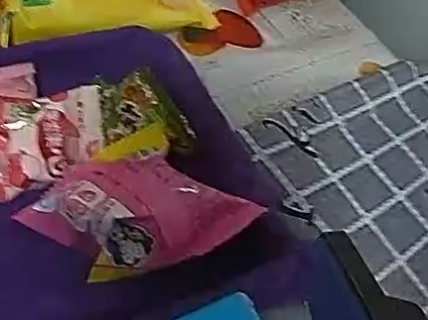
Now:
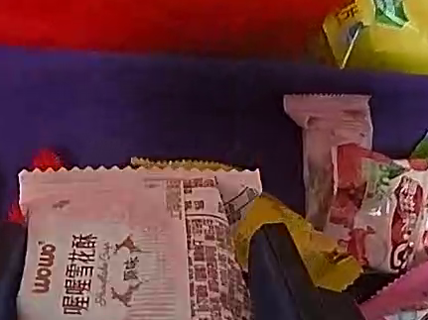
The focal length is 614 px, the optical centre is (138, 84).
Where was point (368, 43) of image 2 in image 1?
[22, 23]
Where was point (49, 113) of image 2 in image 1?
out of view
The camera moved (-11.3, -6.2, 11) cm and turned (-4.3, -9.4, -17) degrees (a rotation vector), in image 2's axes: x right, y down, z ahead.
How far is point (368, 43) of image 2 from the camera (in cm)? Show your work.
In image 1: (22, 23)
Lens distortion: too large to triangulate
Estimated depth ≈ 30.8 cm
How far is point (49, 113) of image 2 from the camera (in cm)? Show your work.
In image 1: out of view, so can't triangulate
Estimated depth ≈ 25.0 cm
